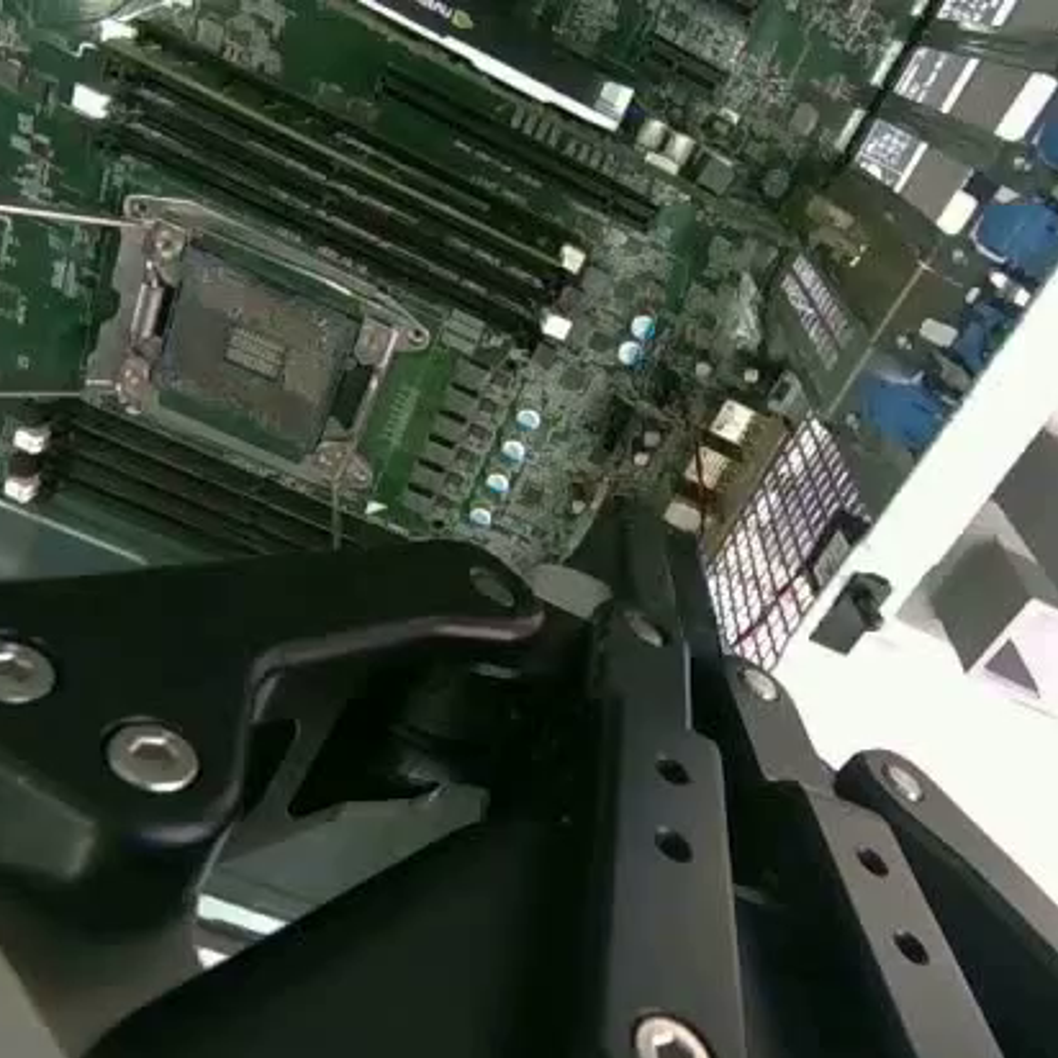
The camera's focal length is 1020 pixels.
Can you tell whether the empty black socket is broader than 40 mm? Write 1 for yes and 0 for no.
Answer: 1
How far off is the empty black socket from whoever took this picture? [mm] Leave out the unit.
Answer: 334
